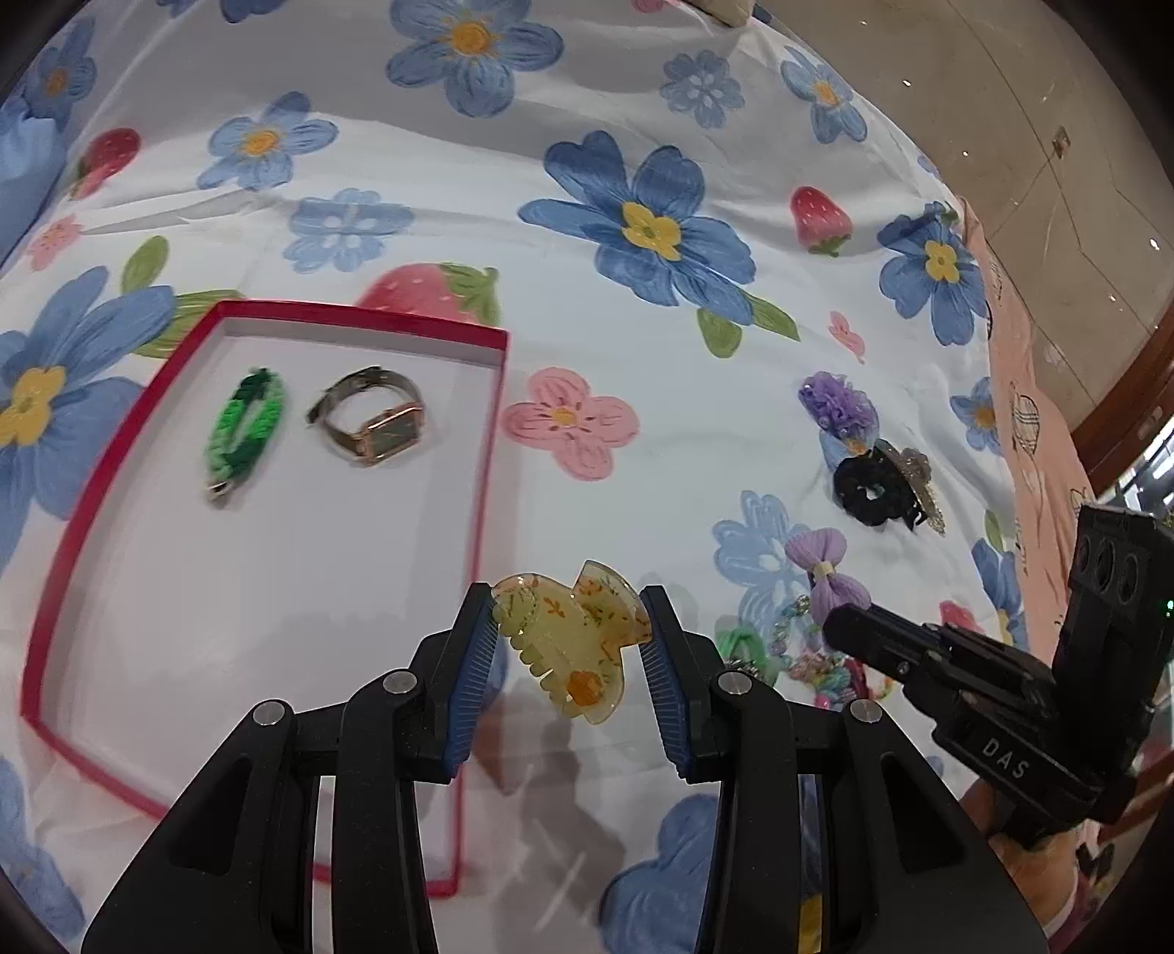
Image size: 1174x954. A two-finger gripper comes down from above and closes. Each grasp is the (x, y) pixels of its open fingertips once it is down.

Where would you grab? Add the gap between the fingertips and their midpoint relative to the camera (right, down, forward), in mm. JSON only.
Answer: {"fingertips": [[323, 378], [426, 456]], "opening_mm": 89, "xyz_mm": [-108, -38, 232]}

